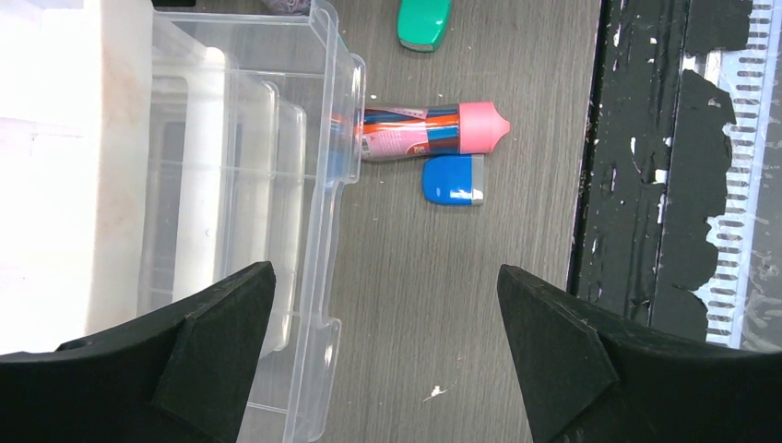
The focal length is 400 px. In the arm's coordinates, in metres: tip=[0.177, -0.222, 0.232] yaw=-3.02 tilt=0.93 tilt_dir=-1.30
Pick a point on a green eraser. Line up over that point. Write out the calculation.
Green eraser: pixel (421, 23)
Going straight down, the gripper lands at: (433, 254)
Offset right in the image ≈ -0.007 m
Offset up in the image ≈ 0.200 m
Image right, in the arm's axes = (cos(yaw), sin(yaw)) = (cos(-3.02), sin(-3.02)) = (-0.993, -0.121)
Image up, in the arm's axes = (-sin(yaw), cos(yaw)) = (0.121, -0.993)
Move = offset right × image right + offset up × image up = -0.007 × (-0.993, -0.121) + 0.200 × (0.121, -0.993) = (0.031, -0.198) m
New position = tip + move = (0.177, -0.222) + (0.031, -0.198) = (0.208, -0.420) m
Distance to move = √(0.031² + (-0.198)²) = 0.200 m
Lined up before the move (within 0.02 m)? 0.200 ≥ 0.02, so no
